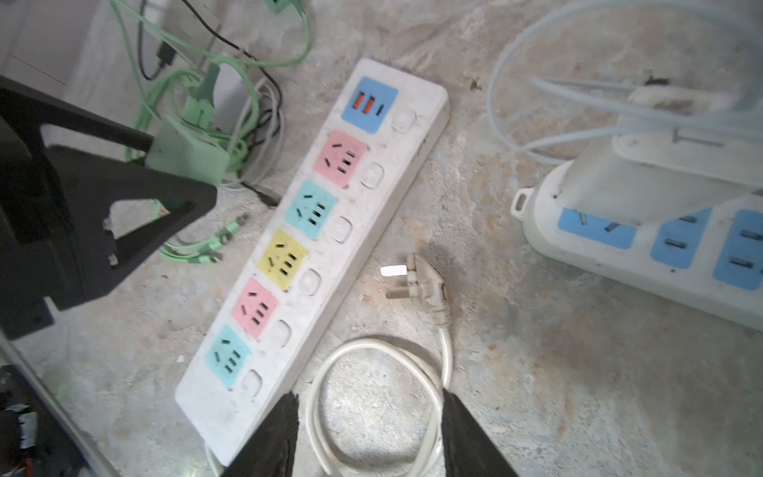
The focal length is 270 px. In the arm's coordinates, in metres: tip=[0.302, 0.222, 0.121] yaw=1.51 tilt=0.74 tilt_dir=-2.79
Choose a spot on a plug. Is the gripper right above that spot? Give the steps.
Plug: pixel (425, 290)
Spot straight below the gripper: (411, 364)
Offset right in the picture ≈ 0.012 m
Offset up in the picture ≈ 0.044 m
Picture right, in the arm's axes = (cos(yaw), sin(yaw)) = (cos(1.51), sin(1.51)) = (0.061, 0.998)
Picture up, in the arm's axes = (-sin(yaw), cos(yaw)) = (-0.998, 0.061)
Move = offset right * picture right + offset up * picture up = 0.012 * (0.061, 0.998) + 0.044 * (-0.998, 0.061) = (-0.043, 0.015) m
Target = tip + move = (0.302, 0.222) + (-0.043, 0.015) = (0.259, 0.237) m
Length of the move = sqrt((-0.043)^2 + 0.015^2) = 0.046 m
Lined up (within 0.02 m)? 0.046 >= 0.02, so no
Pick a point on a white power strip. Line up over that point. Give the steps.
White power strip: pixel (382, 128)
Spot straight below the gripper: (411, 364)
Offset right in the picture ≈ -0.011 m
Offset up in the picture ≈ 0.153 m
Picture right, in the arm's axes = (cos(yaw), sin(yaw)) = (cos(1.51), sin(1.51)) = (0.061, 0.998)
Picture up, in the arm's axes = (-sin(yaw), cos(yaw)) = (-0.998, 0.061)
Move = offset right * picture right + offset up * picture up = -0.011 * (0.061, 0.998) + 0.153 * (-0.998, 0.061) = (-0.153, -0.002) m
Target = tip + move = (0.302, 0.222) + (-0.153, -0.002) = (0.149, 0.220) m
Length of the move = sqrt((-0.153)^2 + (-0.002)^2) = 0.153 m
Already lined up (within 0.02 m)? 0.153 >= 0.02, so no
